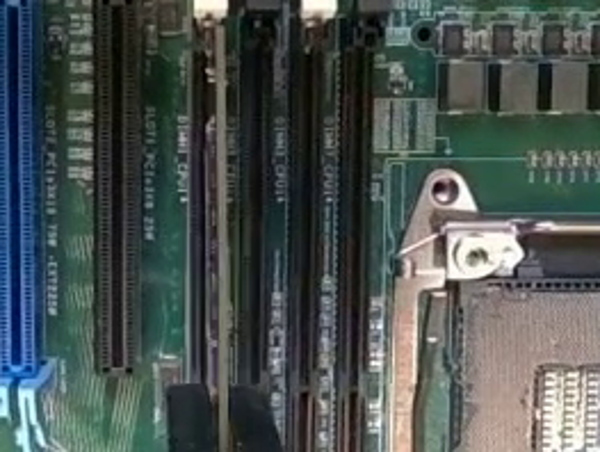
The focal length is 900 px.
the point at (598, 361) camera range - 20.3 cm.
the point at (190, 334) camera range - 19.1 cm.
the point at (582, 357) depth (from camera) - 20.3 cm.
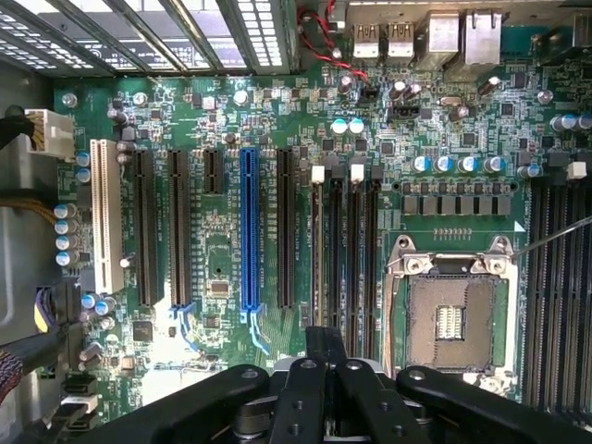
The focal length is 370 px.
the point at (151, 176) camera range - 20.9 cm.
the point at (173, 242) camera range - 20.8 cm.
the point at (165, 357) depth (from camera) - 22.0 cm.
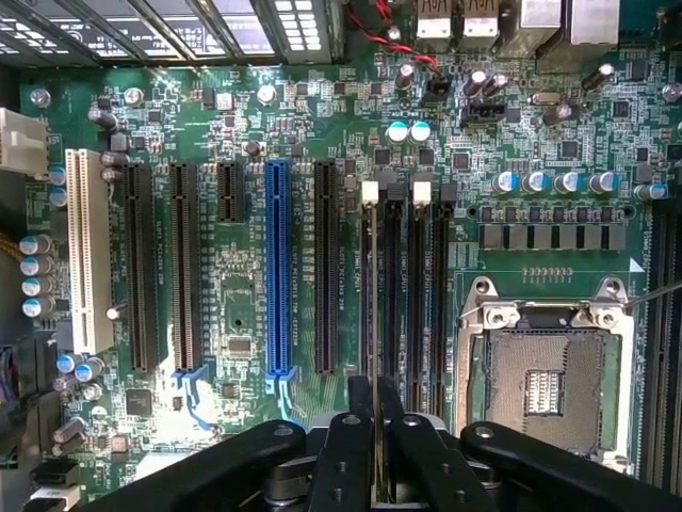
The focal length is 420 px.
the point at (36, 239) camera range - 18.1 cm.
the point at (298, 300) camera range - 18.6 cm.
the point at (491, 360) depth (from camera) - 18.3 cm.
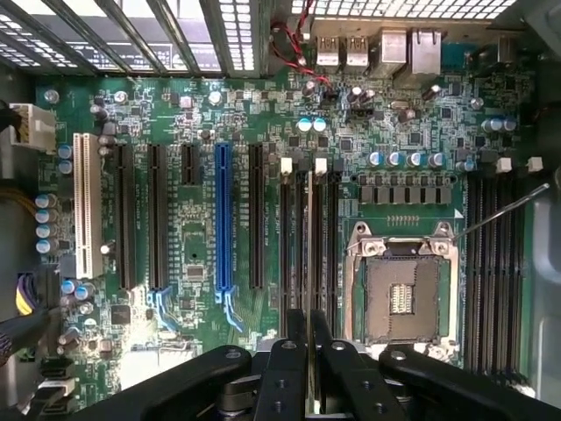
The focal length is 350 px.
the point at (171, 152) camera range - 21.7 cm.
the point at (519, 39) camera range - 20.4 cm.
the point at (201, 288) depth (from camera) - 22.2 cm.
